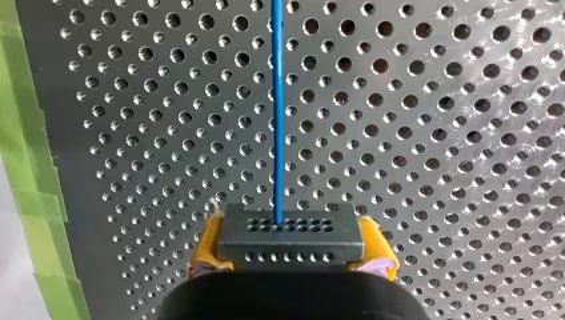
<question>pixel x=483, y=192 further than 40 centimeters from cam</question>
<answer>No</answer>
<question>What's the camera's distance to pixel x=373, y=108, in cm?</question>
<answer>Close to 24.3 centimeters.</answer>
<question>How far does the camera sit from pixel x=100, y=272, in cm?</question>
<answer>That's 35.2 centimeters.</answer>
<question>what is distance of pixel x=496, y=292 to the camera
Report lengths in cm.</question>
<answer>About 30.0 centimeters from the camera.</answer>
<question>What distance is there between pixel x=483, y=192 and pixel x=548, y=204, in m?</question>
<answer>Straight line: 0.042 meters.</answer>
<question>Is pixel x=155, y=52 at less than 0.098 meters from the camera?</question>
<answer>No</answer>
